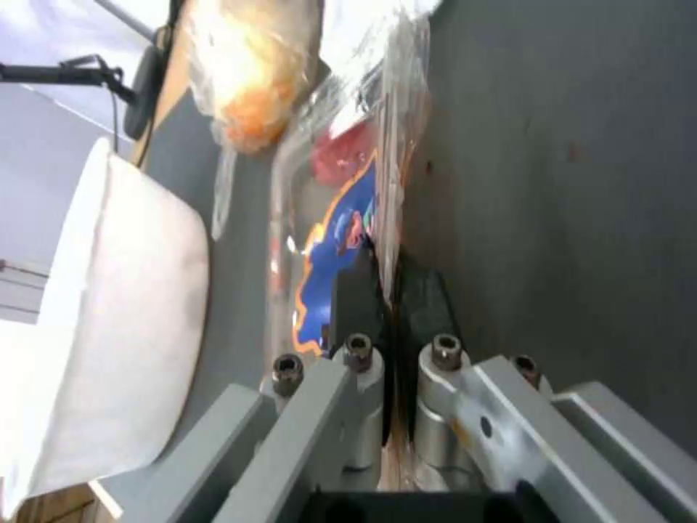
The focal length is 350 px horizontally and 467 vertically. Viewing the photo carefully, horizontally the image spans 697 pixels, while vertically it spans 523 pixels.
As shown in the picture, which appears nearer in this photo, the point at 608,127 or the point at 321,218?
the point at 608,127

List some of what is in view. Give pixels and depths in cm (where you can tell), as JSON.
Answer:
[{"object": "clear hinged plastic box", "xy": [327, 239]}, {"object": "bagged bun", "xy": [254, 65], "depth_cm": 23.5}]

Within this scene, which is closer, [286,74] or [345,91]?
[345,91]

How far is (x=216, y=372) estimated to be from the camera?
263mm

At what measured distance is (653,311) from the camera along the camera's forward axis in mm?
98

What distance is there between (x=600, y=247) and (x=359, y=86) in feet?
0.359

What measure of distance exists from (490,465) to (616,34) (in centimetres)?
11.7

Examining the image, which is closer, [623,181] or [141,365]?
[623,181]

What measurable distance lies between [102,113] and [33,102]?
0.524ft

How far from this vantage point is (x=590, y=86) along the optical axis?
0.396ft

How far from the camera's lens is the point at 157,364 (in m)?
0.257

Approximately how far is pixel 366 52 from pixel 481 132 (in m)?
0.068

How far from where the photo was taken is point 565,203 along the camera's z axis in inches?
4.69

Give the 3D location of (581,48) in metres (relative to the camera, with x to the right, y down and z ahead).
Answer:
(0.083, -0.057, 0.125)

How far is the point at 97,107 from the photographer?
1018mm

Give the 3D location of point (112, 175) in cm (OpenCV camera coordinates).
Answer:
(-17.6, -4.8, 25.9)

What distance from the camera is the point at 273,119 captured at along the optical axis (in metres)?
0.250

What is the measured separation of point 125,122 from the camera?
2.381ft
